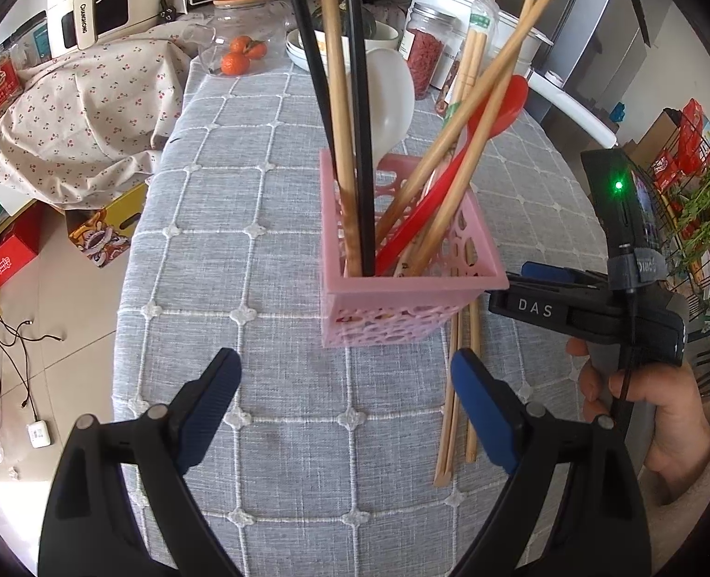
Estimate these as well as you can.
Can you tell how far the spot at pixel (x=197, y=344) is from the camera?
A. 1173 mm
B. 167 mm
C. 612 mm
D. 320 mm

B

Could you estimate how far the spot at pixel (x=422, y=304) is from the camera?
A. 214 mm
B. 126 mm

B

How far is the spot at pixel (x=340, y=284) from where the picture was taken?
A. 311 mm
B. 96 mm
C. 173 mm
D. 560 mm

B

How far is it from the spot at pixel (x=340, y=284) over to the spot at pixel (x=197, y=344)?
A. 46 mm
B. 77 mm
C. 214 mm
D. 128 mm

D

How far apart, point to point, are the spot at pixel (x=422, y=304) and the spot at pixel (x=151, y=263)?
A. 198 mm
B. 301 mm

A

